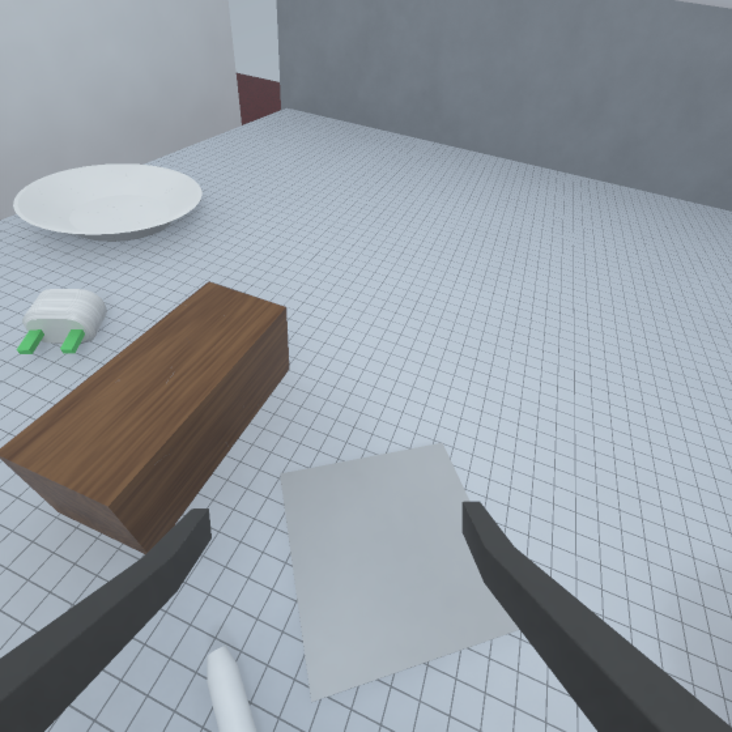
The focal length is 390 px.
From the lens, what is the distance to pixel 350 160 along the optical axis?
0.529 meters

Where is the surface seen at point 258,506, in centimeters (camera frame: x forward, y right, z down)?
(18.7, -5.2, 6.8)

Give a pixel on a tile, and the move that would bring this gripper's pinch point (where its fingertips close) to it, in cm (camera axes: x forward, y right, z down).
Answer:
(383, 567), offset (5.5, 1.7, 4.3)

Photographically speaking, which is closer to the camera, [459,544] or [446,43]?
[459,544]

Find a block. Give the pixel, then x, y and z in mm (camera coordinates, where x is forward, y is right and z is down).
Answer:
(156, 417), at (157, -85, 21)

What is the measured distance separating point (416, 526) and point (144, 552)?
12.0 centimetres

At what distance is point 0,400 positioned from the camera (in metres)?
0.212

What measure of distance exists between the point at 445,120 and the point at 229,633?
0.684 m

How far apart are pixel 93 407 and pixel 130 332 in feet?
0.387

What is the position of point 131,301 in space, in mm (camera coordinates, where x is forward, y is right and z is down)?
(280, -169, -47)

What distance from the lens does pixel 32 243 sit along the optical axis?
0.316m

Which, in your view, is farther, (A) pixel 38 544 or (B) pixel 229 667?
(A) pixel 38 544

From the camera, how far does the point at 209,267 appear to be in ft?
1.049

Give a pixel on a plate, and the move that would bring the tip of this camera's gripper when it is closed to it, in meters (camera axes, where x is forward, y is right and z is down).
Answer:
(109, 200), offset (0.254, -0.236, -0.204)

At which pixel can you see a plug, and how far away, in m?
[63,319], 0.230 m

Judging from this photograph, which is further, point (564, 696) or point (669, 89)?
point (669, 89)

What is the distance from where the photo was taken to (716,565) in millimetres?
191

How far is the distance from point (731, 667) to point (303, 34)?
805 mm

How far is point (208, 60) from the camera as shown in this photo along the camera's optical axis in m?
0.621

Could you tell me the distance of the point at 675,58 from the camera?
47.3 cm

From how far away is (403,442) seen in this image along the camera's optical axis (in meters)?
0.221
